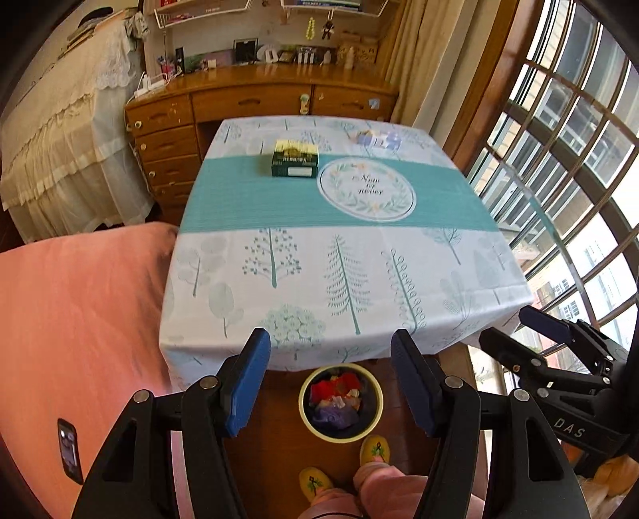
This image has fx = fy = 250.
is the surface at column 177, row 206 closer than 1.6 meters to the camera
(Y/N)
Y
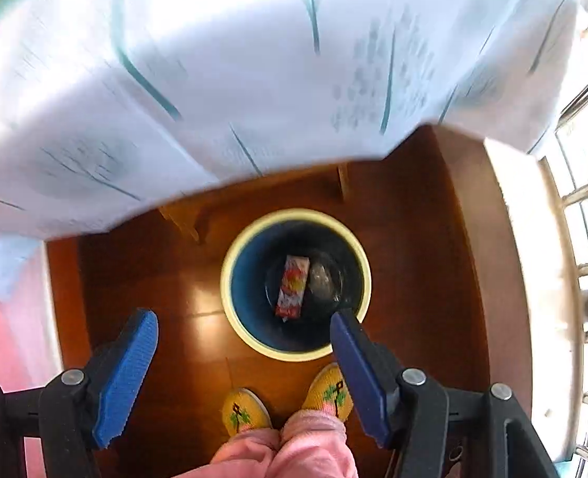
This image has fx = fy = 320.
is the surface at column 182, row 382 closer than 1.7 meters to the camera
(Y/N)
Y
